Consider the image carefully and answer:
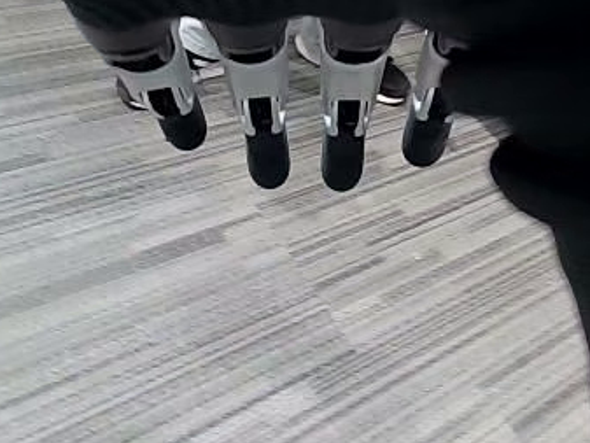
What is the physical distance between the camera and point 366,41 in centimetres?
10.9

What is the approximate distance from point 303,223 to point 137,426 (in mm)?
349

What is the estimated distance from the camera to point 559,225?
7.2cm

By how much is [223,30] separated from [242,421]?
1.845 feet

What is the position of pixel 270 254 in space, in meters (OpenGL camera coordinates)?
(-0.032, -0.046, -0.741)

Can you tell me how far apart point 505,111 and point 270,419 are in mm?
588

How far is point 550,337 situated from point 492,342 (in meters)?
0.093

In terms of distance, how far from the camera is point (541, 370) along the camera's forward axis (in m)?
0.708

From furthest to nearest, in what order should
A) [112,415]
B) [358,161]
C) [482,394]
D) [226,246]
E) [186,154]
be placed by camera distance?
1. [186,154]
2. [226,246]
3. [482,394]
4. [112,415]
5. [358,161]

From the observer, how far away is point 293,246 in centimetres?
75.8

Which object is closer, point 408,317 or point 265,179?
point 265,179

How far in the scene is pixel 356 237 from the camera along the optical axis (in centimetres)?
78.7

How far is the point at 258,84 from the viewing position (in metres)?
0.137

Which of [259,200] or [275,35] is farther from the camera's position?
[259,200]

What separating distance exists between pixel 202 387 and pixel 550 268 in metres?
0.551

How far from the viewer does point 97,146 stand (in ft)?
2.641

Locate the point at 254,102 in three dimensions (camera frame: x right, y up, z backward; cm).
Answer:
(-1.0, 3.1, -14.5)

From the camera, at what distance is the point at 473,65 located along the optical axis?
2.73 inches

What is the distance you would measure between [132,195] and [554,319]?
619mm

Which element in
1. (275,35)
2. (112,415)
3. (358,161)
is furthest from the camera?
(112,415)

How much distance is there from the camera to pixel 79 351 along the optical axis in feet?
2.029

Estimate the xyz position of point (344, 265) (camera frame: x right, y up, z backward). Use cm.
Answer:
(6.9, -6.1, -75.2)

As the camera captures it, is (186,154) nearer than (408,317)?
No
